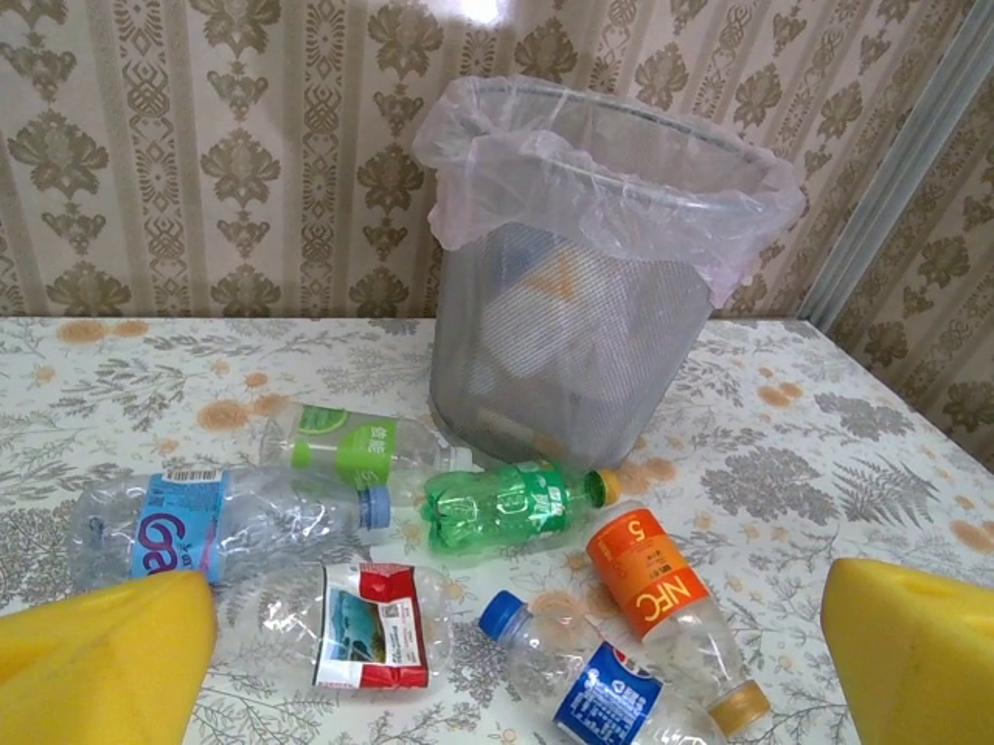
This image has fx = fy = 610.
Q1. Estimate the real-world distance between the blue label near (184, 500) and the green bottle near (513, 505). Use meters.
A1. About 0.223 meters, straight-line.

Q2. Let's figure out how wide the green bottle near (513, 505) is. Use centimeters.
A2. I'd put it at 5.8 centimeters.

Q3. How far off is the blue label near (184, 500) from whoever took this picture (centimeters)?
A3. Roughly 39.4 centimeters from the viewpoint.

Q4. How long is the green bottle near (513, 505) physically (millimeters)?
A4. That's around 157 millimeters.

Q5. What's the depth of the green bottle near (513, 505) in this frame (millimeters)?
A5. Looks like 446 millimeters.

